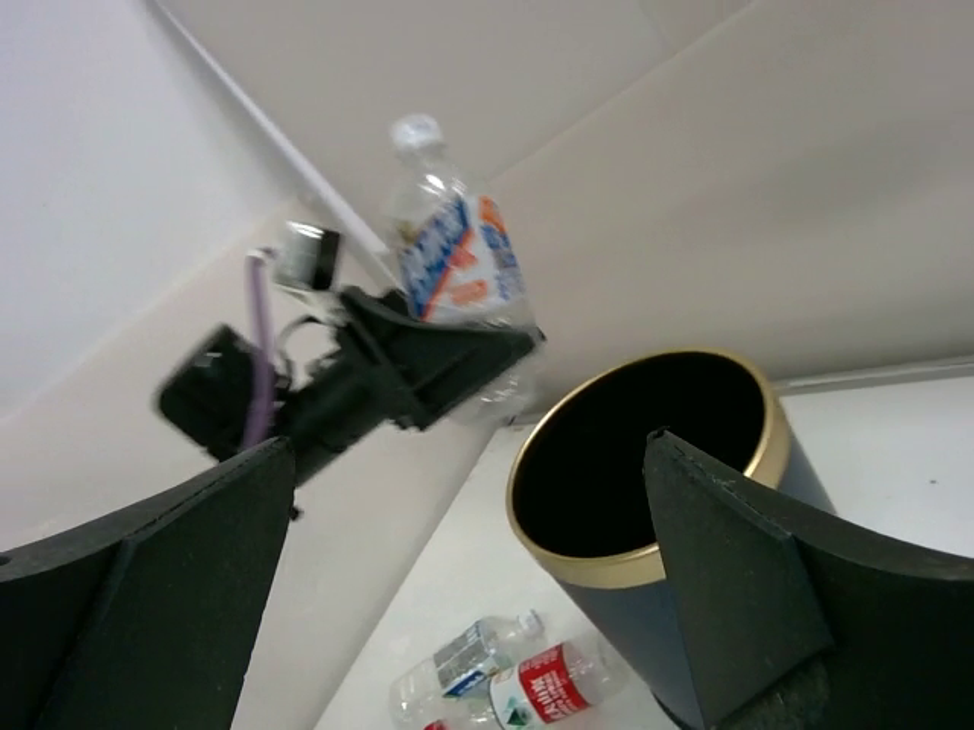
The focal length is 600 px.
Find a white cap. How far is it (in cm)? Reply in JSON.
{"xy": [417, 130], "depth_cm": 38.5}
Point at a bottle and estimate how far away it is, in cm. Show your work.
Location: (492, 647)
Edges: (448, 643), (484, 693)
Size in pixels = sqrt((484 - 448)**2 + (693 - 643)**2) = 62 px
Real size ~ 7.1 cm
Distance from the camera = focal length * real size / size in pixels = 600 * 7.1 / 62 = 68.7 cm
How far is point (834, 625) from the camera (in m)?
0.067
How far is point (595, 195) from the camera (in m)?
0.769
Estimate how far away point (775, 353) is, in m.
0.793
